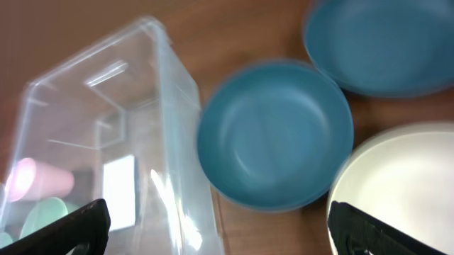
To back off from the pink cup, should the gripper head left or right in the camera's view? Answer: Right.
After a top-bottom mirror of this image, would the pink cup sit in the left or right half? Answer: Left.
